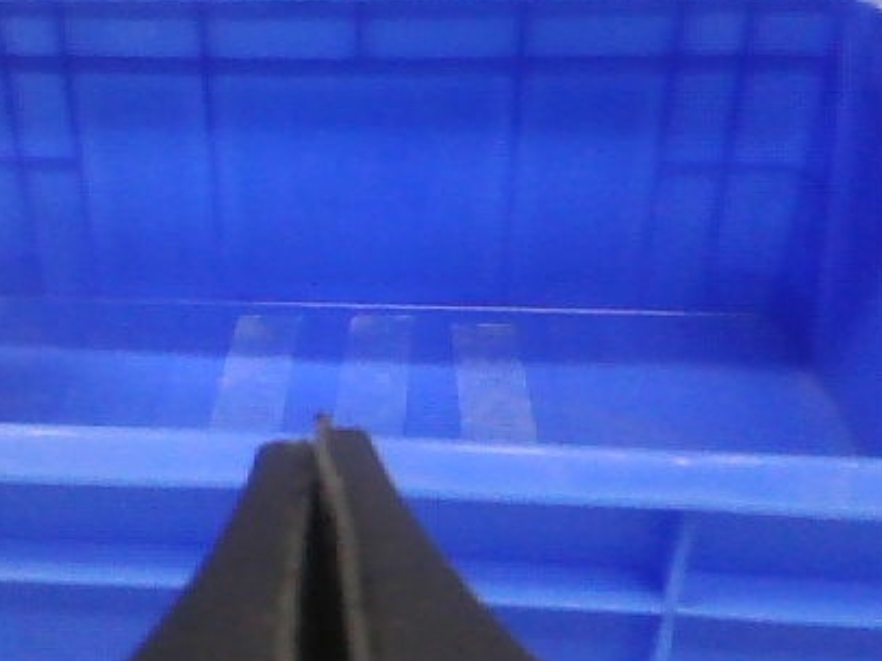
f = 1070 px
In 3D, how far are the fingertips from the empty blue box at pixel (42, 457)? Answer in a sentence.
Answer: From the fingertips, the distance to the empty blue box at pixel (42, 457) comes to 8.6 centimeters.
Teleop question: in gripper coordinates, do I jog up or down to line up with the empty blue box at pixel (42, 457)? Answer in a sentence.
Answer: In the end effector's frame, pointing straight at the empty blue box at pixel (42, 457) requires the gripper to move down.
